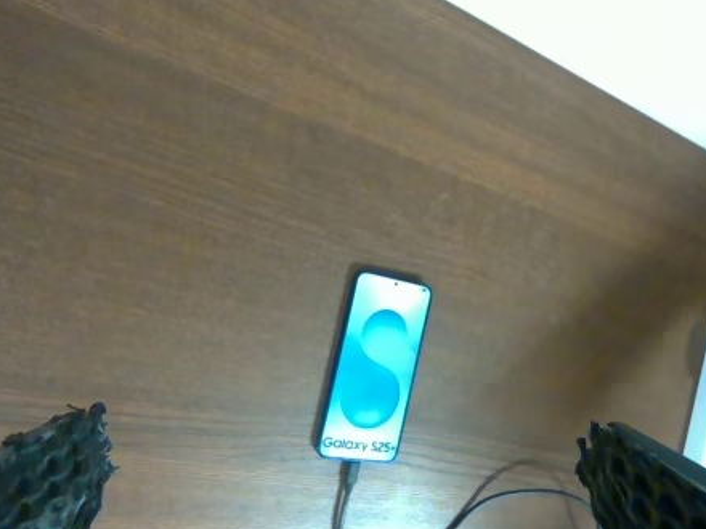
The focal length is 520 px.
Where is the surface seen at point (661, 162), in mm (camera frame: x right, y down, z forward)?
(359, -118, 599)

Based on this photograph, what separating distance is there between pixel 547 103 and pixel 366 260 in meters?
0.257

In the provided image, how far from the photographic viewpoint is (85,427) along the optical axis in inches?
3.52

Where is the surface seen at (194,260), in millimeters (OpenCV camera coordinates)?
(-117, -3, 388)

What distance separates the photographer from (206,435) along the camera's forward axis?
39.6 cm

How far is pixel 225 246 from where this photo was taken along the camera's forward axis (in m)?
0.397

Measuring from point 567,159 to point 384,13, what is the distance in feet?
0.790

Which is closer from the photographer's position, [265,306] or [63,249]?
[63,249]

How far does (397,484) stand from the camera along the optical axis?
0.468m

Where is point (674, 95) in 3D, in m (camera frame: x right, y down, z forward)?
(0.332, -0.174, 0.530)

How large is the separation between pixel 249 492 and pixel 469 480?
21.5cm

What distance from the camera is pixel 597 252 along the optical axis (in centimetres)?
56.1

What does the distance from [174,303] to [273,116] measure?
0.163m

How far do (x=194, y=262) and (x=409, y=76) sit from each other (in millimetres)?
244

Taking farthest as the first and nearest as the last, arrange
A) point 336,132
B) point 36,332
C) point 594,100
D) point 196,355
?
1. point 594,100
2. point 336,132
3. point 196,355
4. point 36,332

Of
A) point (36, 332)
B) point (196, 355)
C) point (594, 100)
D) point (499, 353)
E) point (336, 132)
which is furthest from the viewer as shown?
point (594, 100)

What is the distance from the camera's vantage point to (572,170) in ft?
1.775

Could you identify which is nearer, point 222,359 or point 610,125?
point 222,359

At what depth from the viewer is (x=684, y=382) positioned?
2.067ft

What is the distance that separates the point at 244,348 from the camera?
40.6cm

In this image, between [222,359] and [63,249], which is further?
[222,359]

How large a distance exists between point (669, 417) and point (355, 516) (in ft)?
1.374

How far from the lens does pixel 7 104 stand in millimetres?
336
